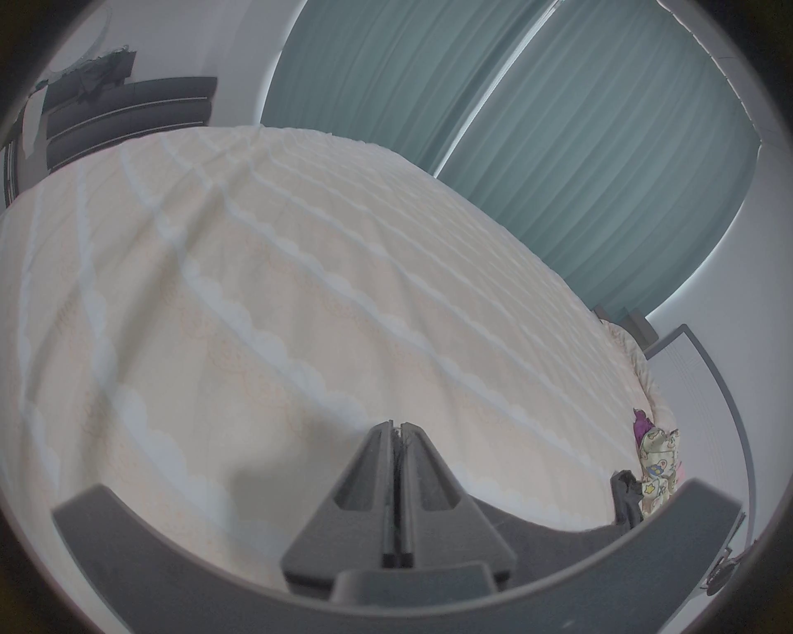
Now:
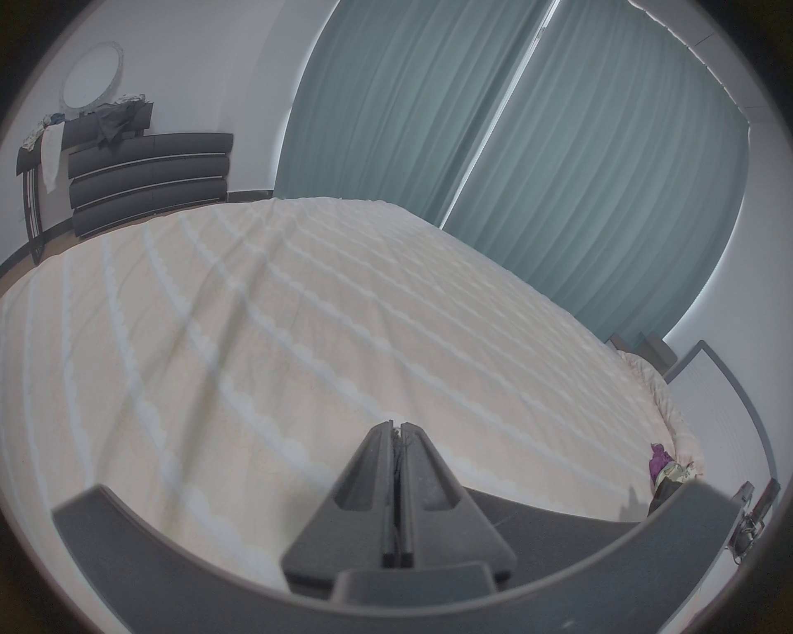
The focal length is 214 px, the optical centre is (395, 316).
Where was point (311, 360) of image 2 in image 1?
[296, 252]
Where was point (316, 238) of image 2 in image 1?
[305, 159]
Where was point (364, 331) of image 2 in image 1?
[357, 236]
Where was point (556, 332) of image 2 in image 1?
[548, 285]
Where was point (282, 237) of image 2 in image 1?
[268, 154]
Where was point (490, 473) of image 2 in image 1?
[501, 394]
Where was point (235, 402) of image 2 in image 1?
[199, 287]
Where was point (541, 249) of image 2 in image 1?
[534, 210]
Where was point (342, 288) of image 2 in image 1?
[333, 199]
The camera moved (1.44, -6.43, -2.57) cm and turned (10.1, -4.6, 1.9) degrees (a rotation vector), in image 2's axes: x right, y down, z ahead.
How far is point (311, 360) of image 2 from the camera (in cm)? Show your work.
In image 1: (296, 252)
Lens distortion: too large to triangulate
Depth ≈ 20.4 cm
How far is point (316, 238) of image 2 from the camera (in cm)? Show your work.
In image 1: (305, 159)
Lens distortion: too large to triangulate
Depth ≈ 41.1 cm
